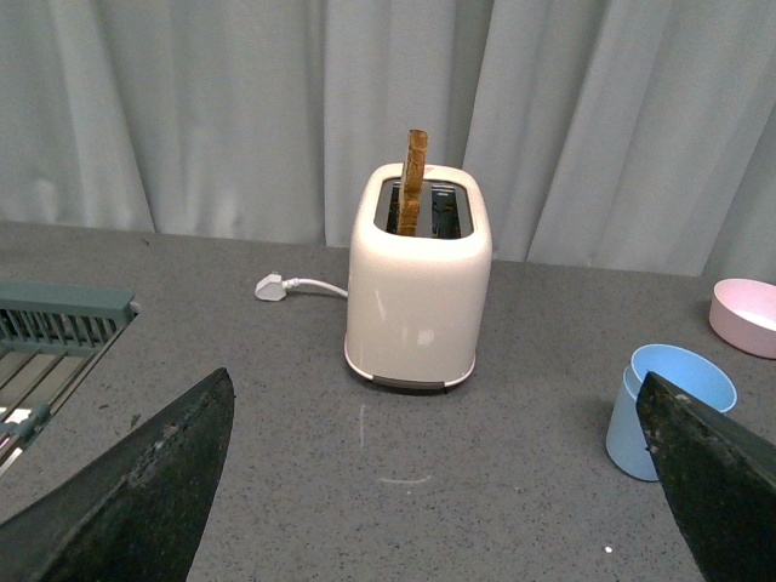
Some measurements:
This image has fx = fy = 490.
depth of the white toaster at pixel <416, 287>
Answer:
About 41.4cm.
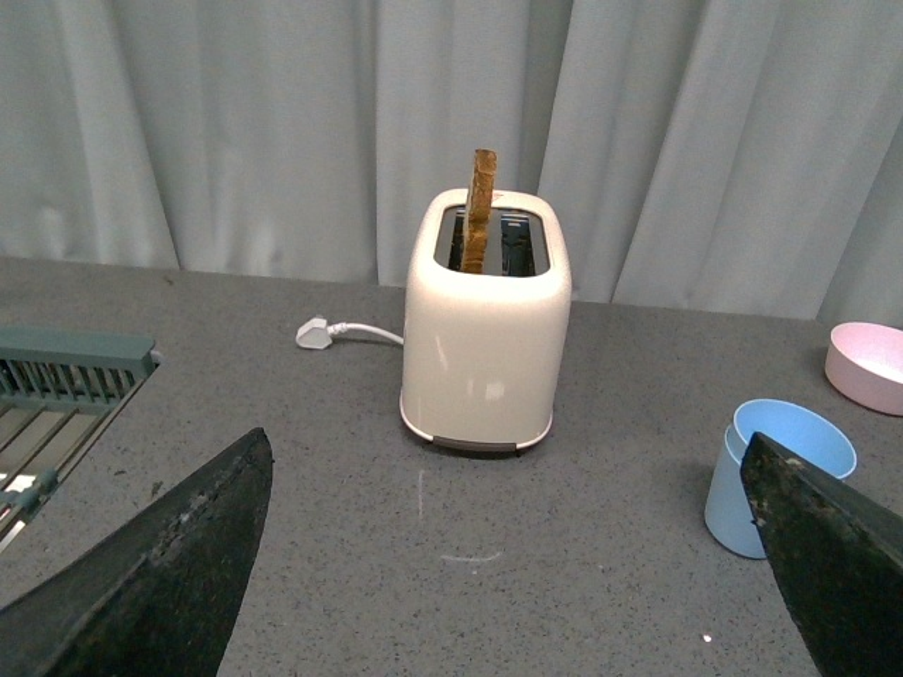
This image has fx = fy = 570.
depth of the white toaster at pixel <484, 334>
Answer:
About 41.4cm.
